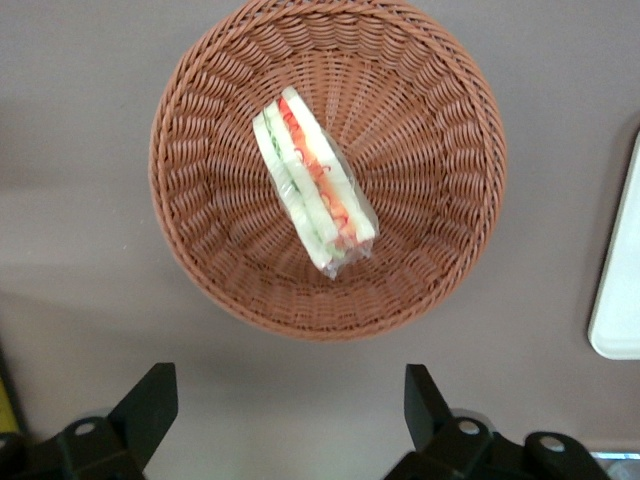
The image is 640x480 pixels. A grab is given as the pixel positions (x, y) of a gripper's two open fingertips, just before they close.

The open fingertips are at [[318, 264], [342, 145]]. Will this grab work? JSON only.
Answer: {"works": false, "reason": "slips"}

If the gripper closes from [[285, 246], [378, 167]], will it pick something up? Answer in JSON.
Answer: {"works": true}

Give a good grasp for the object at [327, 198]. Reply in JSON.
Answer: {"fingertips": [[274, 227], [372, 177]]}

